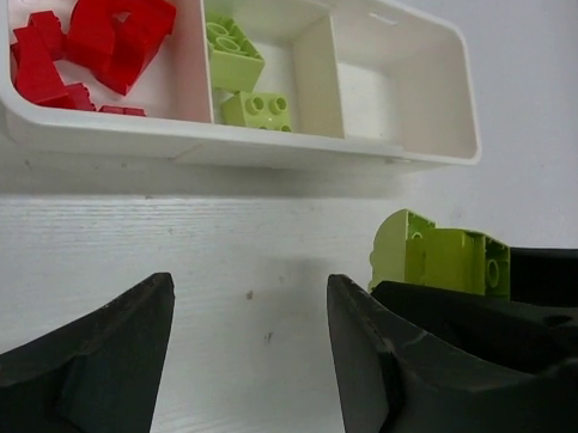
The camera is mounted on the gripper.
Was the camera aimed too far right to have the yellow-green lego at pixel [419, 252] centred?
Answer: no
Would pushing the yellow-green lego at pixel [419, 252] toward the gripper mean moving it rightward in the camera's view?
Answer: no
